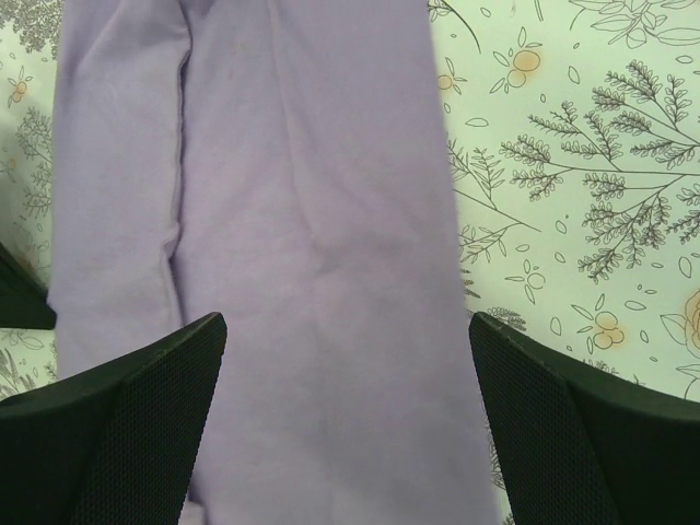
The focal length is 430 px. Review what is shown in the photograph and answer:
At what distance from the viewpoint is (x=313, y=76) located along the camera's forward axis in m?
0.244

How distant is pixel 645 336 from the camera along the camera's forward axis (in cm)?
20.0

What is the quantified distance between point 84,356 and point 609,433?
0.319m

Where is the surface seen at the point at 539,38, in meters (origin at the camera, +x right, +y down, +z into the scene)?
(0.097, -0.117, 0.218)

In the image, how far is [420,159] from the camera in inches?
9.19

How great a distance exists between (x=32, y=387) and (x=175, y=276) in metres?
0.147

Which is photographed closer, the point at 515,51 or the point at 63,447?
the point at 63,447

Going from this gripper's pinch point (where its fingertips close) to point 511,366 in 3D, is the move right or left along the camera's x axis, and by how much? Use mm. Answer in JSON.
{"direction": "right", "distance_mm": 43}

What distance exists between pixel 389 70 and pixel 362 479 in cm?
22.8

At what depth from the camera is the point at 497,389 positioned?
122mm

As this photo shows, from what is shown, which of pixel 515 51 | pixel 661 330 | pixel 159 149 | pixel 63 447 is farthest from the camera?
pixel 159 149

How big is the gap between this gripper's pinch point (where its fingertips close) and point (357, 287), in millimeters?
92

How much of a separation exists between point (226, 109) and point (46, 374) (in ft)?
0.744

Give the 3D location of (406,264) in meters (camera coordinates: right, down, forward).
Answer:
(0.030, -0.002, 0.233)

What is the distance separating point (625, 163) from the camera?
20.6 centimetres

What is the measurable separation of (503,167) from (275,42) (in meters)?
0.151

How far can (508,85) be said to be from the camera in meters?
0.222

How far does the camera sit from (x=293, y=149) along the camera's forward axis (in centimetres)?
24.6

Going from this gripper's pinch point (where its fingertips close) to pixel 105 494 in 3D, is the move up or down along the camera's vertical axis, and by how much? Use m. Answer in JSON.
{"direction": "down", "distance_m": 0.022}

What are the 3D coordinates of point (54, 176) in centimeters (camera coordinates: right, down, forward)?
(-21.0, -6.4, 30.1)

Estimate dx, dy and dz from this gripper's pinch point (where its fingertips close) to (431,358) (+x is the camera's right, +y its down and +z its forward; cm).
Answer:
(4.4, 2.9, 7.9)

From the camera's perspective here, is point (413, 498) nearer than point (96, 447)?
No

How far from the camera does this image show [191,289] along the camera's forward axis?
0.268 meters

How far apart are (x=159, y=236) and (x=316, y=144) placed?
0.393 feet

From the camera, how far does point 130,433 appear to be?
0.281ft

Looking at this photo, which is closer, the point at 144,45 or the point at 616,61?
the point at 616,61

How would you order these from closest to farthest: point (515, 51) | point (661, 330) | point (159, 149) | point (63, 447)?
point (63, 447) < point (661, 330) < point (515, 51) < point (159, 149)
